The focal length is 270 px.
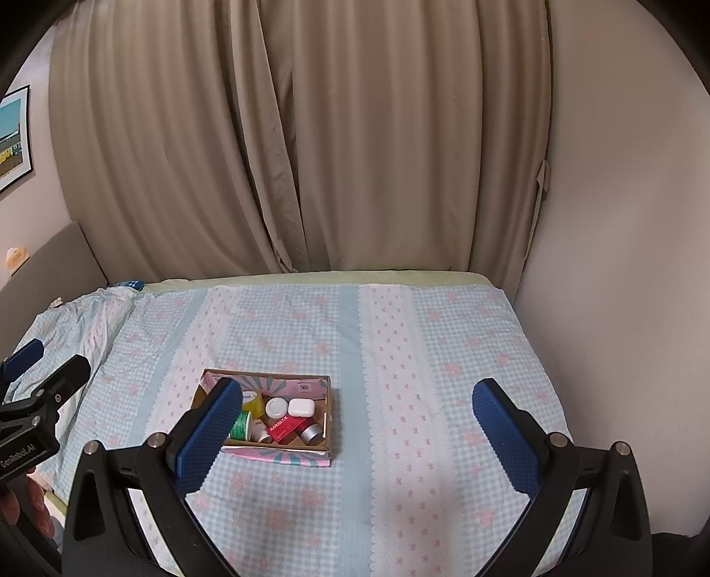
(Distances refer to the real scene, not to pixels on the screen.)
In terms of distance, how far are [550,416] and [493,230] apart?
71.5cm

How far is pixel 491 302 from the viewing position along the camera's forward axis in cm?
85.7

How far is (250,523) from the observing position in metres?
0.380

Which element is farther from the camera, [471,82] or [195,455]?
[471,82]

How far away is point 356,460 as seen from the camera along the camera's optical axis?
0.506m

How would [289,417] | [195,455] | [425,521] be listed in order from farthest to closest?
[289,417] > [425,521] > [195,455]

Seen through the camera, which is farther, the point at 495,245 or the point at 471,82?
the point at 495,245

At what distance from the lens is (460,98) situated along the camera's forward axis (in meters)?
0.617

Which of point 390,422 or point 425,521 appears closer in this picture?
point 425,521

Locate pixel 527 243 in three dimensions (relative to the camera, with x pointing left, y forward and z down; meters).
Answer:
(-0.665, 0.866, -0.225)

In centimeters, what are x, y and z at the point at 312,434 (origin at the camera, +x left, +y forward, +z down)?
(8.6, 50.9, 27.2)

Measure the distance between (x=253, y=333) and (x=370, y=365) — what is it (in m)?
0.372

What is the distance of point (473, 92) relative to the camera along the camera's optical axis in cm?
58.8

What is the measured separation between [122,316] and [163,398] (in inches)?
19.78

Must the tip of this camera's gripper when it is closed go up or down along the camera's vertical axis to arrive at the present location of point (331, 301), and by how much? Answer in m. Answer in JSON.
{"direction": "up", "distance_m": 0.040}

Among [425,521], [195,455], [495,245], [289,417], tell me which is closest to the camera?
[195,455]

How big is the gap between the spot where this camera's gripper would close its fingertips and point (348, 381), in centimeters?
55.9

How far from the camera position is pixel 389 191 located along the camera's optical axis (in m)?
0.830

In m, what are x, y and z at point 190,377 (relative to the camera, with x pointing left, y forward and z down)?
(0.470, 0.656, 0.215)

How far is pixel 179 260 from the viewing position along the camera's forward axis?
39.71 inches

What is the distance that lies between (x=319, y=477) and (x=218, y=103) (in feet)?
3.480

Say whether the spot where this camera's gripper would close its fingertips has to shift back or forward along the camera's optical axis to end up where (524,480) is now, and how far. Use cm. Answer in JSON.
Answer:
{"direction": "back", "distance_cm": 6.9}

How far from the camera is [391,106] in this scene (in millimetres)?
655

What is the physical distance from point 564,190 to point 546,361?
1.975 ft

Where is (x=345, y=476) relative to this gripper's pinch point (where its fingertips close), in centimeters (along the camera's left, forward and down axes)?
(1.8, 34.9, 32.3)

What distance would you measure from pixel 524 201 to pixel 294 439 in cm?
103.4

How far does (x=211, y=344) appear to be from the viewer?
75.0cm
